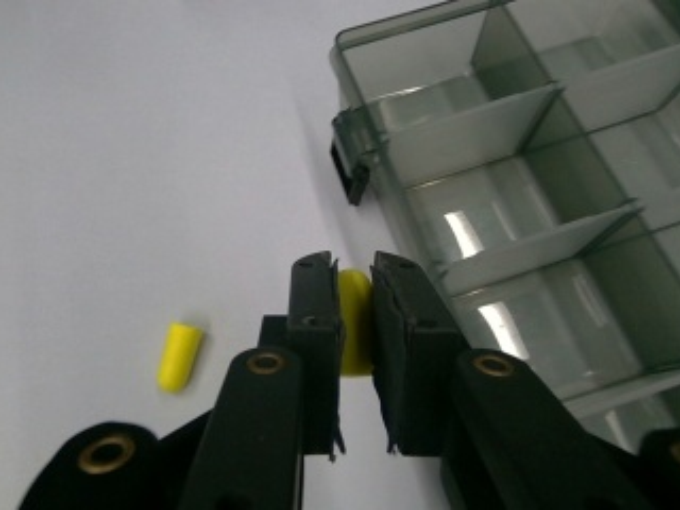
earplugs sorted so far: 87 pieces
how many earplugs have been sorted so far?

87 pieces

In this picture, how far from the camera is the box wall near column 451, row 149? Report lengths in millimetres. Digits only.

176

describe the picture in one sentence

a black gripper pinches a yellow earplug beside a see-through compartment box, while another yellow earplug lies off to the left.

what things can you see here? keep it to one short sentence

two yellow earplugs, a clear divided box with a dark latch, and a black gripper.

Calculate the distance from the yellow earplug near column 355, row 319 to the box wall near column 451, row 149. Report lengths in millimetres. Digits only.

107

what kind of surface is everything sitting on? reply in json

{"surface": "plain, smooth, pale grey or white"}

